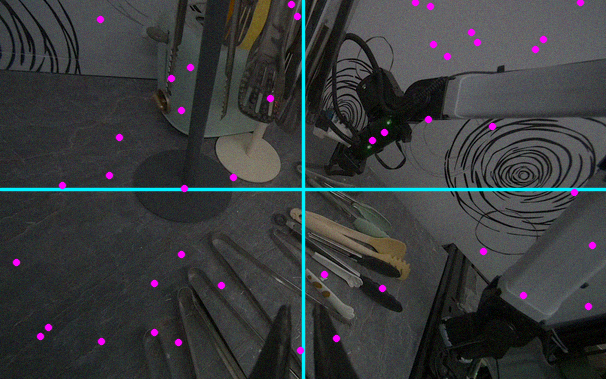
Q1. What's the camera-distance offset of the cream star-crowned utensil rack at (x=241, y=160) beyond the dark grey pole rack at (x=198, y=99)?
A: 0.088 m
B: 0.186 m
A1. B

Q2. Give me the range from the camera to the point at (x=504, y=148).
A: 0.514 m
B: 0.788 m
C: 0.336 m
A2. A

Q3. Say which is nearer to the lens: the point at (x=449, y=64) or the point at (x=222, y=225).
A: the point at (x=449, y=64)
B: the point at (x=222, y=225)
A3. B

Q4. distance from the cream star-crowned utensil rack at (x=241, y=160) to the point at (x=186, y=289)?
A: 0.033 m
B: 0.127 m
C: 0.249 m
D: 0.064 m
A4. C

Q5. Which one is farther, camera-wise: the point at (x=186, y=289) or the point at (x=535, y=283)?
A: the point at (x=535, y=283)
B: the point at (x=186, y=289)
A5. A

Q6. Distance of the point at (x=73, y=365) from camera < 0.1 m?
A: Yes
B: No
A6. B

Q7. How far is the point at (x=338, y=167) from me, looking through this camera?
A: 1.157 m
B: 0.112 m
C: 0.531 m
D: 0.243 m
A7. C

